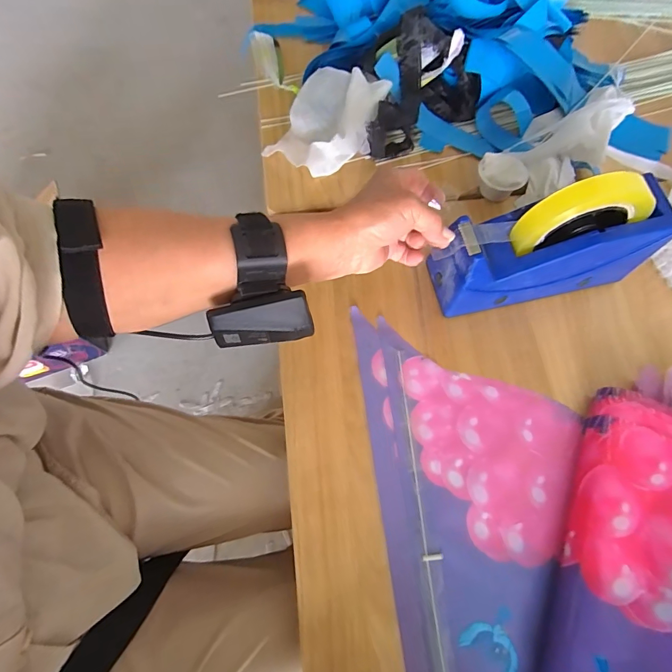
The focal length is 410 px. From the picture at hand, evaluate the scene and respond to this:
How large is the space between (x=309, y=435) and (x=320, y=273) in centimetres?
15.5

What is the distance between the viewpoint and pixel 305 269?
0.32m

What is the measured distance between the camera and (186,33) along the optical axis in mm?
1293

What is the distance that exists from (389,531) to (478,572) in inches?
3.18

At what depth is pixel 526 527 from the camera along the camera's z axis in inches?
14.02

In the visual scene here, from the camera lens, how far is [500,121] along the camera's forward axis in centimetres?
51.6

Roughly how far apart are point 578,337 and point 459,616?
288mm

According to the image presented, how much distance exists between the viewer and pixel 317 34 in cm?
56.9

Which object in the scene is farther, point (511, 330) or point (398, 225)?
point (511, 330)

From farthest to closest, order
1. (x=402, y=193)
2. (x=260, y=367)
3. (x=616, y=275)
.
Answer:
1. (x=260, y=367)
2. (x=616, y=275)
3. (x=402, y=193)

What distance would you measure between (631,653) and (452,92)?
0.58 metres

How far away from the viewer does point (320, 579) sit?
1.138 feet

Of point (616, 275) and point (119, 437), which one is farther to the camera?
point (616, 275)

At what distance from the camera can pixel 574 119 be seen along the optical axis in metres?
0.44

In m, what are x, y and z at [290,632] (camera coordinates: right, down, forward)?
(-0.038, 0.253, 0.348)

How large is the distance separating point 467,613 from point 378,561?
84mm

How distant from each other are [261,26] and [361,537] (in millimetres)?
648

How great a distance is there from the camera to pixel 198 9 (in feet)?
4.21

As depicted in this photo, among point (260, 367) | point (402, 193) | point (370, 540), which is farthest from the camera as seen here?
point (260, 367)

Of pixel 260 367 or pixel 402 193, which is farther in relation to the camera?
pixel 260 367

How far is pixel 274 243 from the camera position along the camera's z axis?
0.29 meters

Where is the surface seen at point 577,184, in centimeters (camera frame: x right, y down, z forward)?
(19.2, -12.0, 32.0)

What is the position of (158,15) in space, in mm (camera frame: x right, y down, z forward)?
(-551, -998, 1303)
